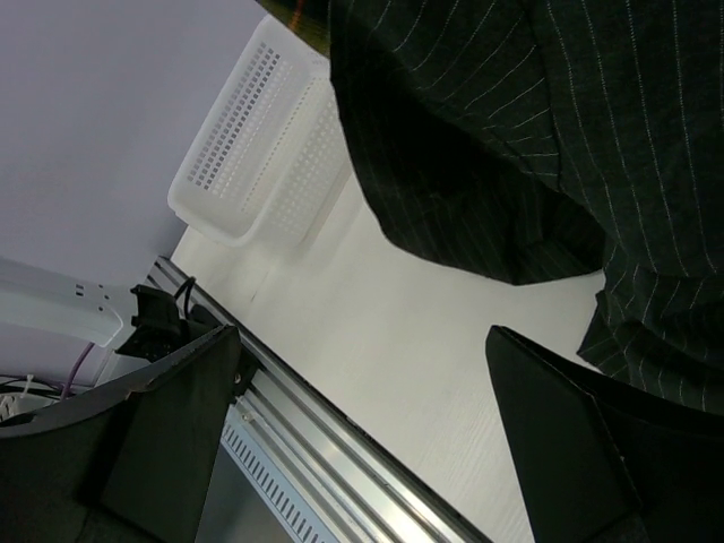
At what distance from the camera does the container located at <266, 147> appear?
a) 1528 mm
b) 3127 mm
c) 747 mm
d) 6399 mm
c) 747 mm
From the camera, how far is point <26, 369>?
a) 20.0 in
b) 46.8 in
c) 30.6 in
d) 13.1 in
c) 30.6 in
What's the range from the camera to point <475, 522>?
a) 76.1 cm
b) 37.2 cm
b) 37.2 cm
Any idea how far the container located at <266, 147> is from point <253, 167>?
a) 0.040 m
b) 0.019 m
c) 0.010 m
a) 0.040 m
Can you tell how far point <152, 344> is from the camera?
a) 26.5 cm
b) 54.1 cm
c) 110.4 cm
b) 54.1 cm
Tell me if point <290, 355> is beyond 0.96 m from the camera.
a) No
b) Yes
a) No
